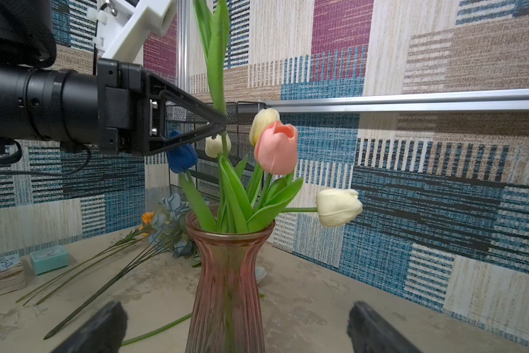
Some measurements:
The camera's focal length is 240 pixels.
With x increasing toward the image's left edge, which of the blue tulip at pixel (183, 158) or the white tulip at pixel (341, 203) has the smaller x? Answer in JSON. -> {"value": "the white tulip"}
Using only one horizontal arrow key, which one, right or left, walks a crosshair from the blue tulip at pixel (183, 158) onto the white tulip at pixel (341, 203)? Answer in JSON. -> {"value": "right"}
